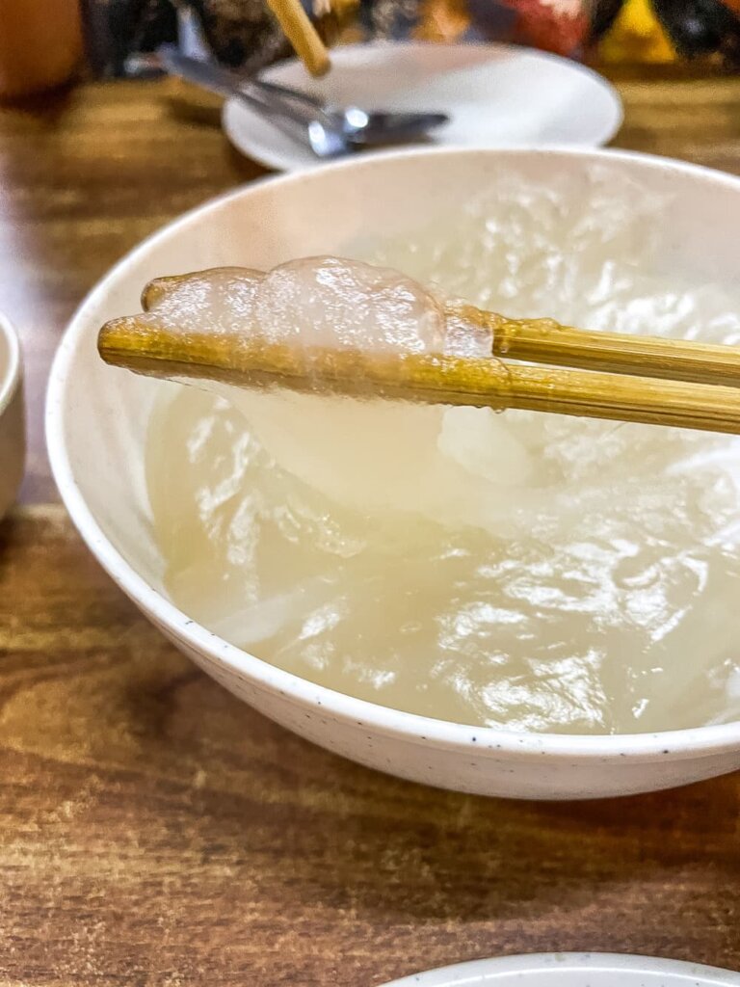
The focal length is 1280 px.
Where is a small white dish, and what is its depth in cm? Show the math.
Pixel: (448, 87)
Endpoints: (226, 105), (617, 93)
Apparent span = sqrt((617 - 226)^2 + (105 - 93)^2) = 391 px
Physical span: about 16.0 cm
Distance from the camera = focal length * physical span / apparent span = 1280 * 16.0 / 391 = 52.4 cm
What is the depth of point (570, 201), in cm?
39.4
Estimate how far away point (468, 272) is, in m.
0.404
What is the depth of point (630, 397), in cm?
29.6
